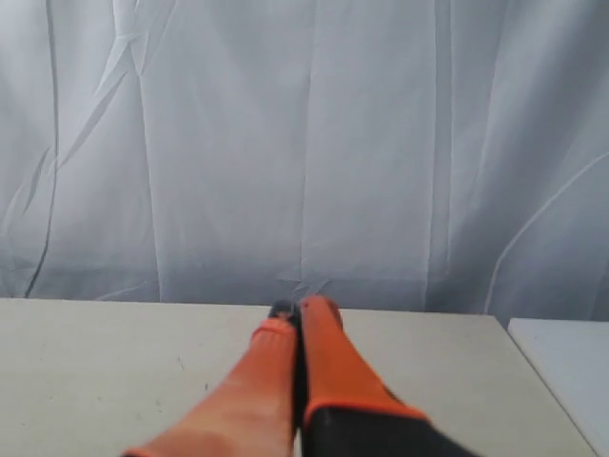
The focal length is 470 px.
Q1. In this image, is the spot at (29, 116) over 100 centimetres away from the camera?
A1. no

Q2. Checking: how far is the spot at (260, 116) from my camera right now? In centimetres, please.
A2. Around 69.6 centimetres.

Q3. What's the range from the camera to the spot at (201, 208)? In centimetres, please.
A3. 75.7 centimetres or so.

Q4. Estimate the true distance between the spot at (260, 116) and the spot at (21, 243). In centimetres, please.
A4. About 45.4 centimetres, straight-line.

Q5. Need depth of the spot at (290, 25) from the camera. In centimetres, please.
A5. Maybe 64.4 centimetres.

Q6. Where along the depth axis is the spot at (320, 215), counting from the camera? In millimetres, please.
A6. Depth: 765 millimetres.

